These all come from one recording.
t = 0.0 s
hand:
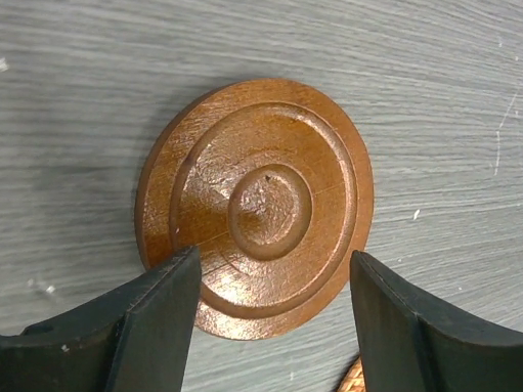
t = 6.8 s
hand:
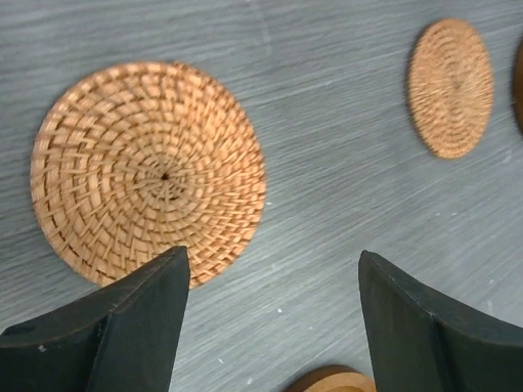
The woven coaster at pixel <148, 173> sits eighteen centimetres from the camera.
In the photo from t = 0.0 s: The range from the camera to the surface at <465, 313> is eight centimetres.
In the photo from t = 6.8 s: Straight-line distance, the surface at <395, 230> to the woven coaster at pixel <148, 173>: eighteen centimetres.
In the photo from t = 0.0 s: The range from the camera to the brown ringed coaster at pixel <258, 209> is sixteen centimetres.
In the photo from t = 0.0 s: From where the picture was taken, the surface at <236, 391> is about eighteen centimetres away.
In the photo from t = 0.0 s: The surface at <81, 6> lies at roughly thirteen centimetres from the camera.
